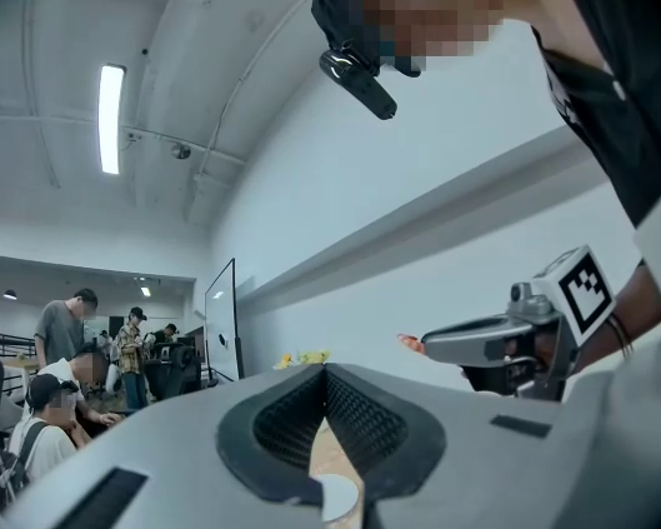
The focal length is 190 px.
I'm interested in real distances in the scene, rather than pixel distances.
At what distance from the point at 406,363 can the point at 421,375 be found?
78 mm

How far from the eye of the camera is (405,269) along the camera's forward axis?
29.44 inches

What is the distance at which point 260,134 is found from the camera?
169.7cm

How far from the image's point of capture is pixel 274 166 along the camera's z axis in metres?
1.364

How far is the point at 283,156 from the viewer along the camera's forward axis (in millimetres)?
1289

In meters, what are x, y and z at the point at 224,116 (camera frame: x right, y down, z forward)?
(-0.947, -1.360, 1.323)

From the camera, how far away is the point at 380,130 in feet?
2.322

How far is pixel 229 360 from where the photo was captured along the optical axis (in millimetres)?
1172

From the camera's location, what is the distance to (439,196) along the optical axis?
0.589 metres

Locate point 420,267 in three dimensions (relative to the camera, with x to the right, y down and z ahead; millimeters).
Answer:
(354, 9, 707)

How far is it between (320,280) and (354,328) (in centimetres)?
33.7

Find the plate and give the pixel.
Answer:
[337,495]

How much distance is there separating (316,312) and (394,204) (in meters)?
0.727

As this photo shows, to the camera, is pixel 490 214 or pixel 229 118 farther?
pixel 229 118

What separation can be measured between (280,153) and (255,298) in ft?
4.067

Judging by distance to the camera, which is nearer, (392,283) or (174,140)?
(392,283)

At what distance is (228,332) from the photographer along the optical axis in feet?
4.007

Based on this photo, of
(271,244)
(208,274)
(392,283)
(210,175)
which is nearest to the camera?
(392,283)
